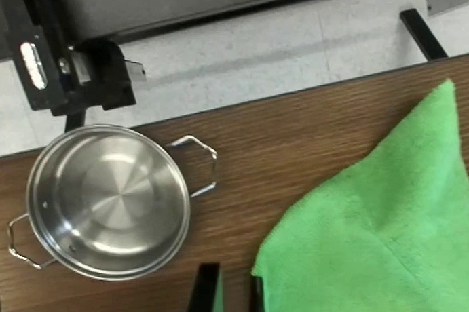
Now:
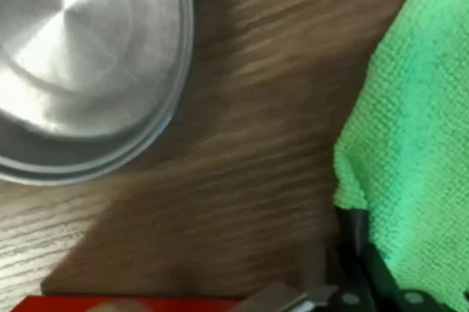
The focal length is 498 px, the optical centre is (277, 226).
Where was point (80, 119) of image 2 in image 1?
[125, 246]
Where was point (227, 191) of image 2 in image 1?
[193, 284]
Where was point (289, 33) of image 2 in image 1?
[232, 214]
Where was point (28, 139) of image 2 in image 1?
[93, 253]
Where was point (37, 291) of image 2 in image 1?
out of view
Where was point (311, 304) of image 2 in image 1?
on the gripper
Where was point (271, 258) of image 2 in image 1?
out of view
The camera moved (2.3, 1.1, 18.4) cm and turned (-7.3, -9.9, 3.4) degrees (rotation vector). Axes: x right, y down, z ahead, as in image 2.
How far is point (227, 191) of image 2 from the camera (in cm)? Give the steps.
Match in image 1: (193, 284)
Lens distortion: small
Without the rotation = (193, 284) rotated by (7.3, 9.9, -3.4) degrees = (282, 222)
Shift in x = 282 − 227 = 55 px
Pixels from centre = 282 − 277 = 5 px
Depth = (focal length × move right − pixels from centre × move ahead) ÷ shift = (498 × 2.3 − 5 × 18.4) ÷ 55 = (1145.4 − 92) ÷ 55 = 1053.4 ÷ 55 = 19.2 cm
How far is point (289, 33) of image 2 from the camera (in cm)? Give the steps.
Match in image 1: (232, 214)
Lens distortion: small
Without the rotation = (232, 214) rotated by (7.3, 9.9, -3.4) degrees = (316, 150)
Shift in y = 150 − 33 = 117 px
Pixels from centre = 150 − 226 = -76 px
Depth = (focal length × move down − pixels from centre × move ahead) ÷ shift = (498 × 1.1 − (-76) × 18.4) ÷ 117 = (547.8 − (-1398.4)) ÷ 117 = 1946.2 ÷ 117 = 16.6 cm
